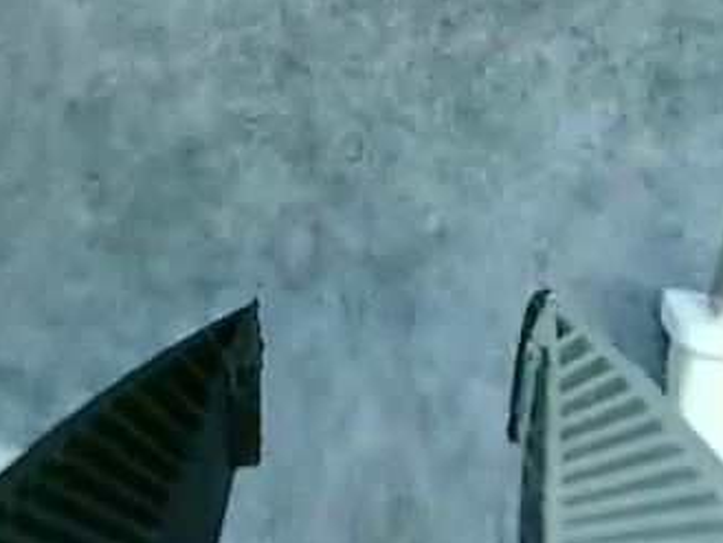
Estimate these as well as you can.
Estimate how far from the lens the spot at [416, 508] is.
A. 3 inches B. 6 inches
B
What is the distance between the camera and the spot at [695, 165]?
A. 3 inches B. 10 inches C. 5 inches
C
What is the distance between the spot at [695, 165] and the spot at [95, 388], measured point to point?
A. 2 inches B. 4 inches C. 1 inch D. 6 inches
B
